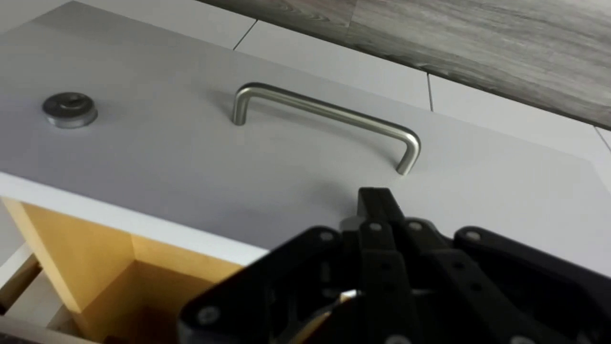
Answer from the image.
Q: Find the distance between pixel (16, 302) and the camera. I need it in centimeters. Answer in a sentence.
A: Relative to the camera, pixel (16, 302) sits at a depth of 32.5 cm.
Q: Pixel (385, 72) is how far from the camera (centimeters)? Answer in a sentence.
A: Looking through the camera, pixel (385, 72) is about 83.6 cm away.
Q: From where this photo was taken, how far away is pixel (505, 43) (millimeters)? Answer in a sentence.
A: Looking through the camera, pixel (505, 43) is about 823 mm away.
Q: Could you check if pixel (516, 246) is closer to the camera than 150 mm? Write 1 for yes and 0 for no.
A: 1
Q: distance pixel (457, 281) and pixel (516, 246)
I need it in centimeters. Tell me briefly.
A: Straight-line distance, pixel (457, 281) to pixel (516, 246): 3.7 cm.
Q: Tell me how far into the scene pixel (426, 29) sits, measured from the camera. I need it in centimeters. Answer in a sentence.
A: The range from the camera to pixel (426, 29) is 83.5 cm.
